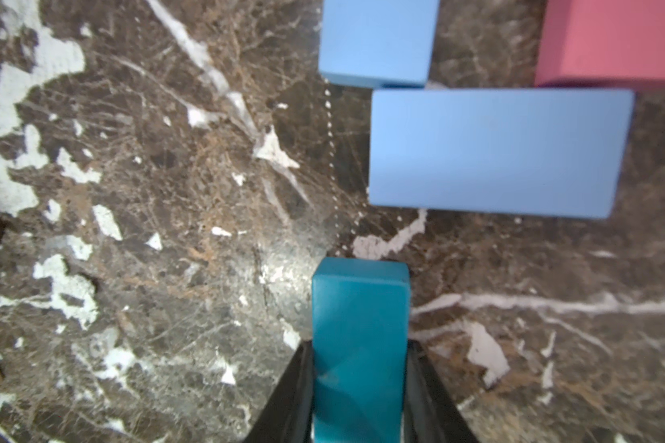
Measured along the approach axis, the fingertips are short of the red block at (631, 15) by 0.8cm.
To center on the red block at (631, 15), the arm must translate right.
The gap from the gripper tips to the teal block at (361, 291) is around 2.9cm.
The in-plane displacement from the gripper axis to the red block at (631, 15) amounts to 6.0cm right and 9.6cm up.
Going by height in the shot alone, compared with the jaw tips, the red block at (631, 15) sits higher.
